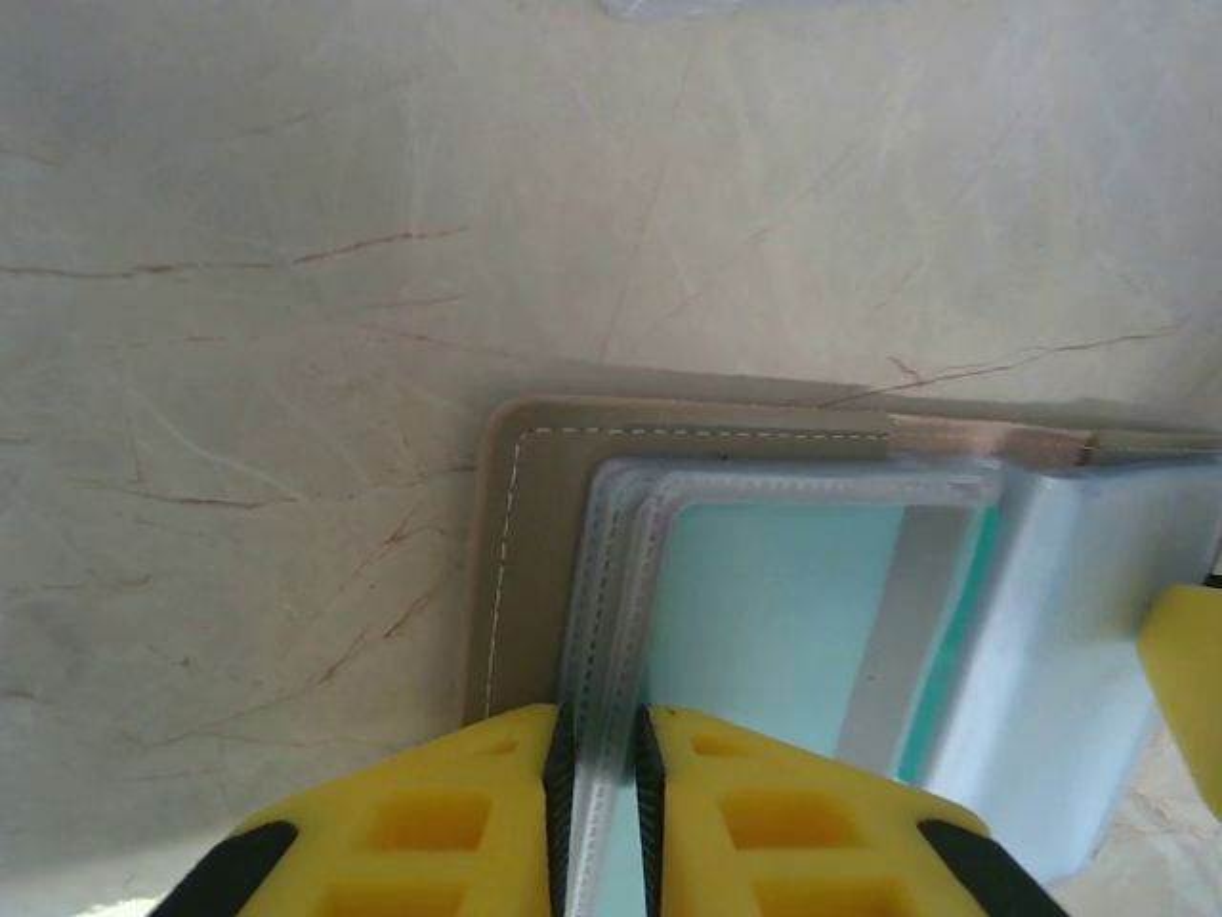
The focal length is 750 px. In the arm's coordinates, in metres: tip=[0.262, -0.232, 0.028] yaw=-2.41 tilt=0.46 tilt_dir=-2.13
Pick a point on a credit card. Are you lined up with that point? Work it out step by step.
Credit card: at (764, 633)
Where the gripper would land: (598, 734)
Gap right in the picture ~ 0.027 m
Gap up in the picture ~ 0.007 m
Picture right, in the arm's axes = (cos(yaw), sin(yaw)) = (cos(-2.41), sin(-2.41)) = (-0.744, -0.668)
Picture up, in the arm's axes = (-sin(yaw), cos(yaw)) = (0.668, -0.744)
Move = gap right * picture right + gap up * picture up = 0.027 * (-0.744, -0.668) + 0.007 * (0.668, -0.744) = (-0.015, -0.023) m
Goal = tip + move = (0.262, -0.232) + (-0.015, -0.023) = (0.247, -0.255) m
Distance to move = sqrt((-0.015)**2 + (-0.023)**2) = 0.027 m
Lined up (within 0.02 m)? 0.027 >= 0.02, so no
